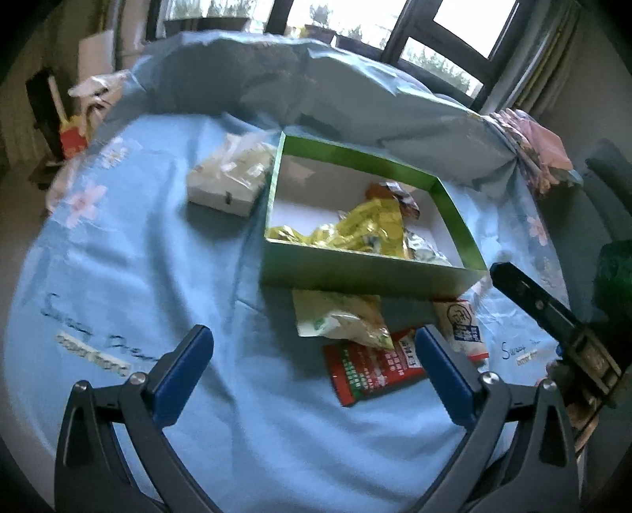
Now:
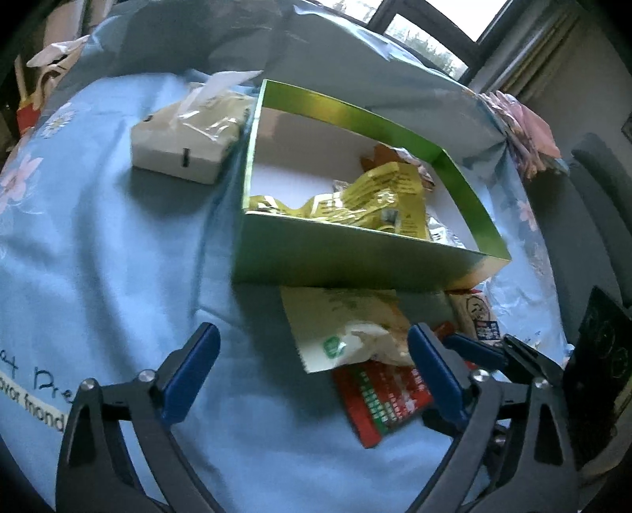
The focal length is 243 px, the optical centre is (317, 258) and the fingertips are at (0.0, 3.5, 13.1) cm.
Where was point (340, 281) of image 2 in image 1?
[334, 287]
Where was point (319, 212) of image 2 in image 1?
[322, 238]
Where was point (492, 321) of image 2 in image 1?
[473, 325]
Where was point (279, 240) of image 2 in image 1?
[288, 258]
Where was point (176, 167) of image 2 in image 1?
[221, 204]
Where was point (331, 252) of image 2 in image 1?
[323, 265]
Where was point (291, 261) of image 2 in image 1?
[298, 273]
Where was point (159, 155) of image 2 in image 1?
[209, 195]
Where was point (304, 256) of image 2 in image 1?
[305, 268]
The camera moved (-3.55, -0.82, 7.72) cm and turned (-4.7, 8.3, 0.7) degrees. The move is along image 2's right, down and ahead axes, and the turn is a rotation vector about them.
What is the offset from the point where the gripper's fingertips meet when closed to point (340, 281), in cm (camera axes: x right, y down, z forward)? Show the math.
In image 1: (334, 287)
Lens distortion: small
Without the rotation = (334, 287) rotated by (4.7, -8.3, -0.7) degrees = (299, 267)
Parallax in x = 299 - 340 = -41 px
Pixels from centre = 299 - 317 = -18 px
Depth = (focal length * move right - pixels from centre * move ahead) / parallax = (243 * (-3.55) - (-18) * 7.72) / (-41) = (-862.65 - (-138.96)) / (-41) = -723.69 / (-41) = 17.7 cm
Right of the camera = (x - centre x) * depth / focal length = (340 - 317) * 17.7 / 243 = 1.7 cm
Down from the camera = (y - centre y) * depth / focal length = (281 - 258) * 17.7 / 243 = 1.7 cm
From the fingertips = (right, down, depth) - fingertips = (1.7, 1.7, 17.7) - (0.0, 3.5, 13.1) = (1.7, -1.8, 4.6) cm
Between the fingers? no
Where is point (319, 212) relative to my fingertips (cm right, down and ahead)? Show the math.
In image 1: (322, 238)
Lens distortion: small
Without the rotation = (322, 238) rotated by (4.7, -8.3, -0.7) degrees = (286, 218)
Parallax in x = 286 - 319 = -33 px
Pixels from centre = 286 - 317 = -31 px
Depth = (focal length * move right - pixels from centre * move ahead) / parallax = (243 * (-3.55) - (-31) * 7.72) / (-33) = (-862.65 - (-239.32)) / (-33) = -623.33 / (-33) = 18.9 cm
Right of the camera = (x - centre x) * depth / focal length = (319 - 317) * 18.9 / 243 = 0.2 cm
Down from the camera = (y - centre y) * depth / focal length = (212 - 258) * 18.9 / 243 = -3.6 cm
From the fingertips = (right, down, depth) - fingertips = (0.2, -3.6, 18.9) - (0.0, 3.5, 13.1) = (0.2, -7.1, 5.8) cm
Between the fingers? no
